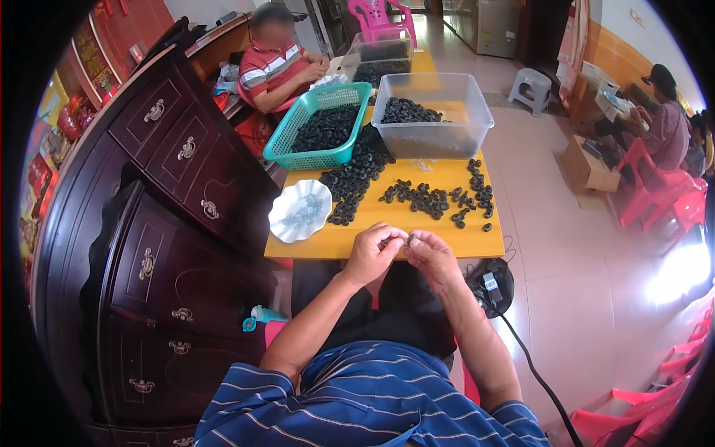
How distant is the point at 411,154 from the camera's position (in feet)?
1.942

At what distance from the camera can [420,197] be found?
547mm

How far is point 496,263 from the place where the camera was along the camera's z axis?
2.861 feet

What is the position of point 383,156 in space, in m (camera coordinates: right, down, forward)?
(0.029, -0.190, 0.618)

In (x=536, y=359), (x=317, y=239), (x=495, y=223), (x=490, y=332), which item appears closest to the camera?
(x=490, y=332)

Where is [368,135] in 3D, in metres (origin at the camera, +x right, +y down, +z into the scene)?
(-0.013, -0.263, 0.643)

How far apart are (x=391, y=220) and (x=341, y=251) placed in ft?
0.449

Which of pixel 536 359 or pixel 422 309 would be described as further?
pixel 536 359

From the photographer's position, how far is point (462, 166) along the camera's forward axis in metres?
0.573

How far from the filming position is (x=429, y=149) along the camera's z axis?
570mm

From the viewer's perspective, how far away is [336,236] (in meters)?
0.546

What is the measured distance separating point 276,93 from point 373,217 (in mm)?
803

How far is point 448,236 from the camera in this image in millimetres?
485

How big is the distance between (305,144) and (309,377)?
0.662 m

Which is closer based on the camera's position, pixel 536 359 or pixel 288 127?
pixel 288 127

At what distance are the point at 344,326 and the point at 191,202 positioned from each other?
573mm

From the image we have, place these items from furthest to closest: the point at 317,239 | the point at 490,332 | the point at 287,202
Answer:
1. the point at 287,202
2. the point at 317,239
3. the point at 490,332

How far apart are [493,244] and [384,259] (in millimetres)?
255

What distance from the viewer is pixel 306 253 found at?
0.540 m

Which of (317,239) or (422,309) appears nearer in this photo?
(422,309)

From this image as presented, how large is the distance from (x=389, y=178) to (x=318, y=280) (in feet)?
1.091

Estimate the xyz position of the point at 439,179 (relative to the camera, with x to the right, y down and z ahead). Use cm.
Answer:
(16.9, -11.5, 56.5)

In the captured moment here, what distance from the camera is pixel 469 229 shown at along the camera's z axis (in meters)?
0.488
